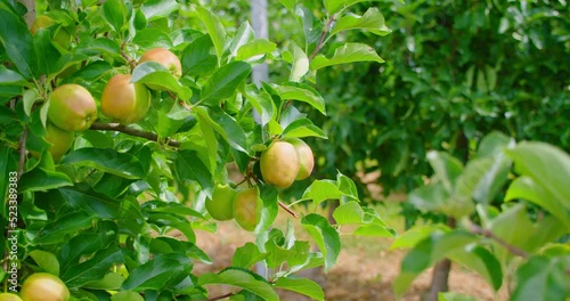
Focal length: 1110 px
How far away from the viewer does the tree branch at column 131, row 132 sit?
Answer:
about 1.55 m
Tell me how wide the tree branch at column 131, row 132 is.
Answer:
about 0.01 m
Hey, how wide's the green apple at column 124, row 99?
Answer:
about 0.06 m
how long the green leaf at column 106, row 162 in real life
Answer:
about 0.11 m
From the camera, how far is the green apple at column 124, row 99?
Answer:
about 1.41 m
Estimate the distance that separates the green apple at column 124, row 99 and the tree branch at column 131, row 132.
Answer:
about 0.15 m
